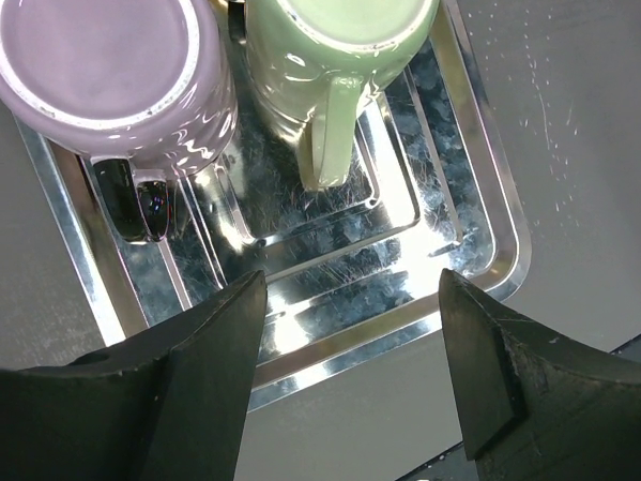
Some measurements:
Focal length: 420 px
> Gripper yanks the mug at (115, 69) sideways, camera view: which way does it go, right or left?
Right
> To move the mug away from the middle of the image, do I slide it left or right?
Left
